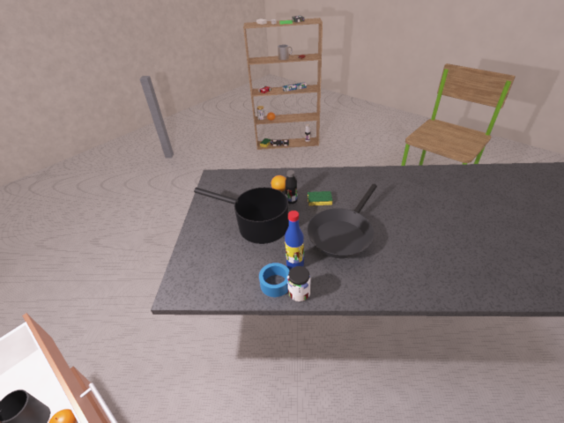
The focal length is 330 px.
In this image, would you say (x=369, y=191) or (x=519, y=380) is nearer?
(x=369, y=191)

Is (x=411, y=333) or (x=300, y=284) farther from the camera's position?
(x=411, y=333)

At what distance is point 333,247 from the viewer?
1186mm

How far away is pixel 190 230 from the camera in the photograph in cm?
129.4

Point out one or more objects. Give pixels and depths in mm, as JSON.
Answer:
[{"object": "bottle", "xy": [291, 187], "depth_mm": 1326}, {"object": "pan", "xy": [342, 230], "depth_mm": 1248}, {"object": "sponge", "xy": [320, 198], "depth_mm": 1363}]

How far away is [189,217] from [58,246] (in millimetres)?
1511

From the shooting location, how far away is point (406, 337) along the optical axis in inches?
65.94

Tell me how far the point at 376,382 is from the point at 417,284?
72.3cm

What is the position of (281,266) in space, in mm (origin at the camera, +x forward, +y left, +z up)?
(1075, 1, -180)

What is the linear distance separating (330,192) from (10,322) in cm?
192.4

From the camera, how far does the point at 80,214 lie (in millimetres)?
2536

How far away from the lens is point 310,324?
1752 mm

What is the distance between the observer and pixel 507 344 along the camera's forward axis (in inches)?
63.90

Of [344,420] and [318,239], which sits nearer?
[318,239]

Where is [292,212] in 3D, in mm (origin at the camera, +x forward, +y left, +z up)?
(995, -31, -4)

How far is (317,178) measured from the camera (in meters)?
1.513

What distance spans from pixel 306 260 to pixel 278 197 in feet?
0.936

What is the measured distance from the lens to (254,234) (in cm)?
119.2
